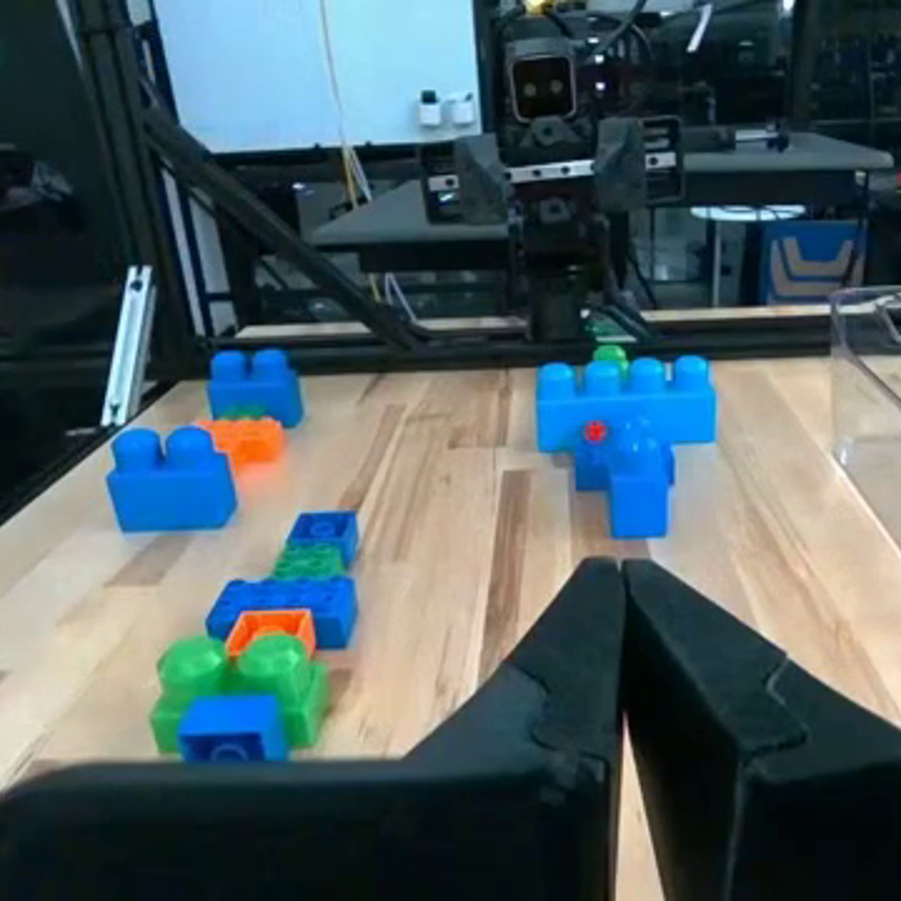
Query: Left or right: which lateral move takes the gripper toward the small blue block at (171, 489)?
Result: left
Query: camera fixed. does the green block at (304, 714) move left or right to get centred horizontally?
Result: right
Query: To get to the small blue block at (171, 489), does the green block at (304, 714) need to travel up or down in the frame?
Result: up
Query: With respect to the camera, is the small blue block at (171, 489) moved farther or closer when it's brought to the green block at (304, 714)?
Result: closer
